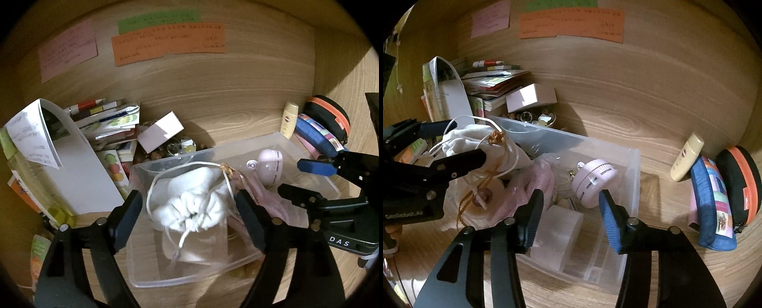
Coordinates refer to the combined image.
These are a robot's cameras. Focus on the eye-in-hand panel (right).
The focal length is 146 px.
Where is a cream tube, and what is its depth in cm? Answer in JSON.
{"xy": [687, 156], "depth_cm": 20.2}
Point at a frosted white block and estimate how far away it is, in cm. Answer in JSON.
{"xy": [558, 234], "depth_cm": 10.4}
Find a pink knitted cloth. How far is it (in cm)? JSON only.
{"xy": [541, 177], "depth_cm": 16.1}
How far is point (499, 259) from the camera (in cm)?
4.8
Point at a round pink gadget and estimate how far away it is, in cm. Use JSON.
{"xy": [596, 182], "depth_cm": 15.2}
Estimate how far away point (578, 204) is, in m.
0.191
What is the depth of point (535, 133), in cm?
21.8
